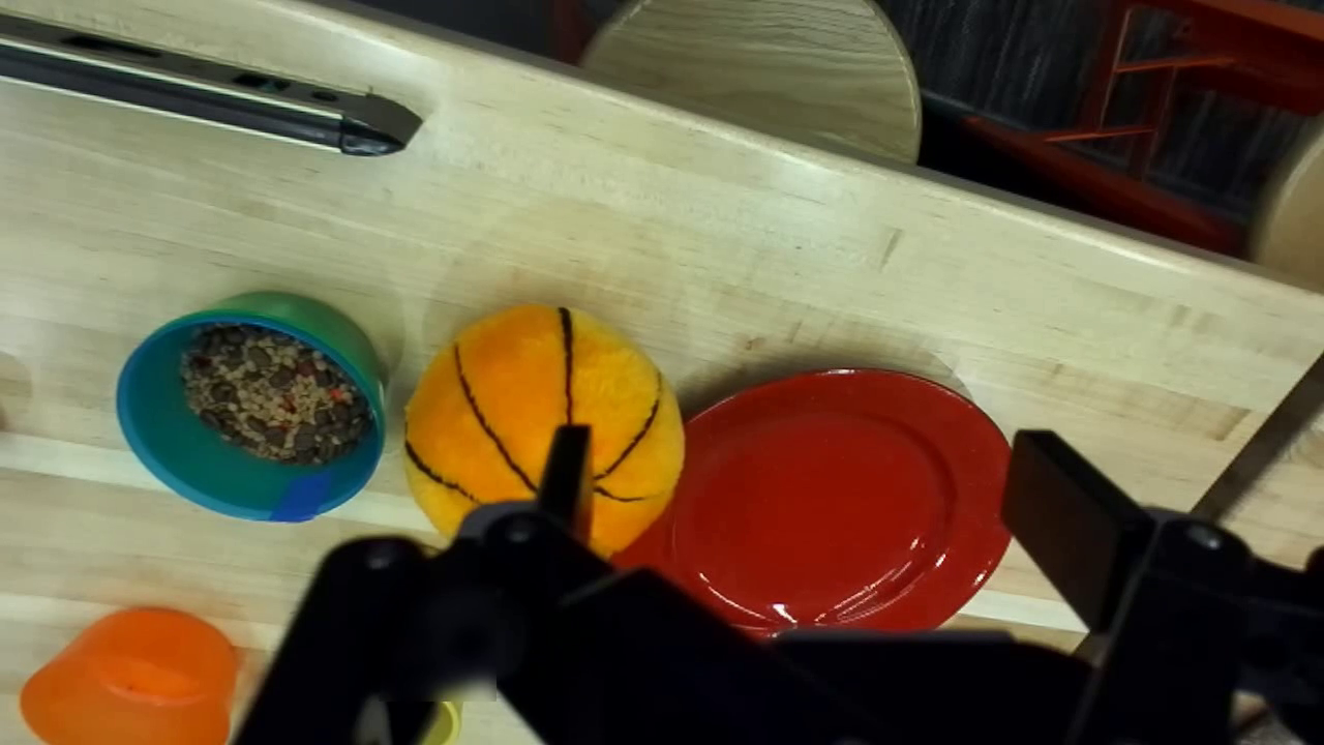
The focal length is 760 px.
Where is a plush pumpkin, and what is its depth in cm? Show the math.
Position in the image: (535, 370)
Opposite edges: (406, 407), (683, 445)
Size in the image = sqrt((683 - 406)**2 + (445 - 407)**2) = 280 px
True size ~ 13.5 cm
Distance from the camera = focal length * true size / size in the image = 760 * 13.5 / 280 = 36.6 cm
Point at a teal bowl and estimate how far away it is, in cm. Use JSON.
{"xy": [250, 487], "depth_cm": 39.6}
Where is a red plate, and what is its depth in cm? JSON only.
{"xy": [830, 526], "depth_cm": 49.9}
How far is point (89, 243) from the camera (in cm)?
36.8
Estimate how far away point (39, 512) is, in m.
0.447
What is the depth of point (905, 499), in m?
0.492
